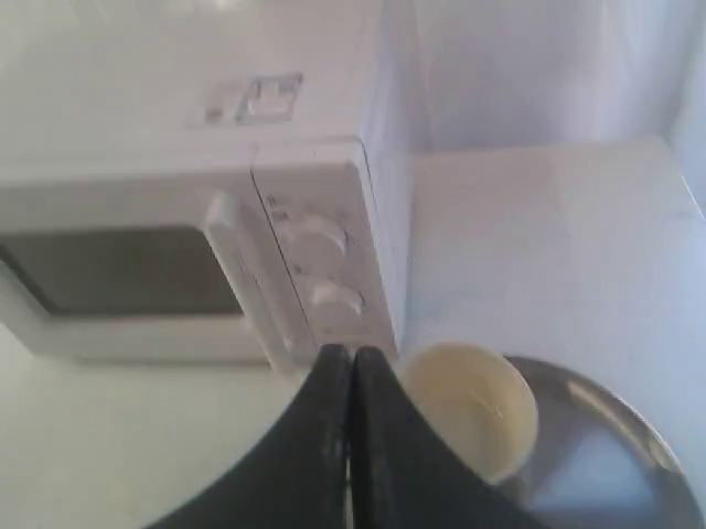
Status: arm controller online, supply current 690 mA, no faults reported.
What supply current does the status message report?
The reported supply current is 690 mA.
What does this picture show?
A white microwave stands on a pale surface, with a cream-coloured round container and a dark round tray or pan near it, and dark gripper fingers reaching in from the bottom edge.
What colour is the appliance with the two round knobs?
It is white.
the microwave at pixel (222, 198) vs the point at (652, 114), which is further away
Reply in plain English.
That would be the point at (652, 114).
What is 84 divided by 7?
84 divided by 7 is 12.
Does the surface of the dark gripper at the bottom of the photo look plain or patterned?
It looks plain, with no clear pattern on it.
